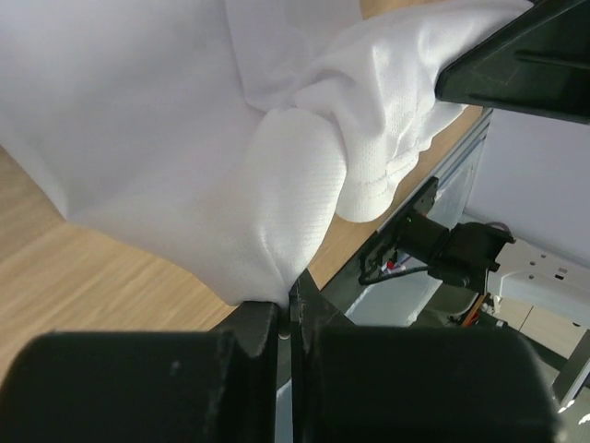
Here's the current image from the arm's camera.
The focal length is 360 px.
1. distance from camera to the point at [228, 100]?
0.211 metres
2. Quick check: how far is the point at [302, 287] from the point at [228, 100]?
0.140 metres
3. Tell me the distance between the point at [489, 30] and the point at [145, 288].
0.243 metres
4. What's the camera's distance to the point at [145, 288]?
0.242 metres
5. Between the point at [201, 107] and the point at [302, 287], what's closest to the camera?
the point at [302, 287]
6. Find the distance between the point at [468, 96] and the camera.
0.171 metres
